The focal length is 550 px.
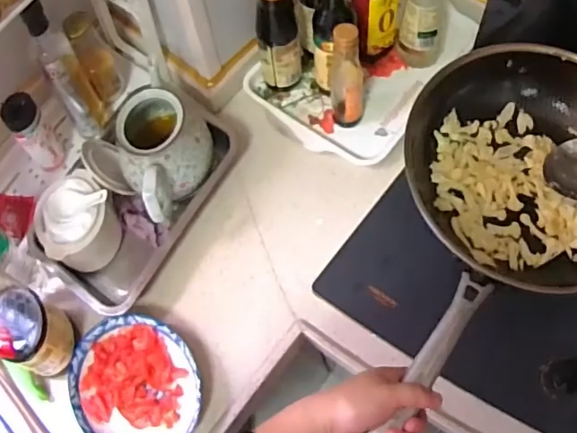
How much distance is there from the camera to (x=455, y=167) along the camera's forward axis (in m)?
0.65

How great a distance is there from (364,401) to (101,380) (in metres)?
0.38

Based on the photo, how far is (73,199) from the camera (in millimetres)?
690

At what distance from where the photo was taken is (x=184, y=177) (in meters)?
0.70

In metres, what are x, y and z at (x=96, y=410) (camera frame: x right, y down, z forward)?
(-0.253, 0.241, 0.630)

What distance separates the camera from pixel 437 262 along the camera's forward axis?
2.263ft

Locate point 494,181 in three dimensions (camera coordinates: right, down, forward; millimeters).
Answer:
(253, -41, 647)

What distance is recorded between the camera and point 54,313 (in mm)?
648

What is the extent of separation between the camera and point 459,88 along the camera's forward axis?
0.65 meters

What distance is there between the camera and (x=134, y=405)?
2.099 feet

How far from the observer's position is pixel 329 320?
679 millimetres

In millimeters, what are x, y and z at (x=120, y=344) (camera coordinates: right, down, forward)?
(-221, 164, 670)

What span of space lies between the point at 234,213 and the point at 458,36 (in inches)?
17.94

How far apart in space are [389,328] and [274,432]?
28.2 cm

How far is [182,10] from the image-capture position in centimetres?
69.1
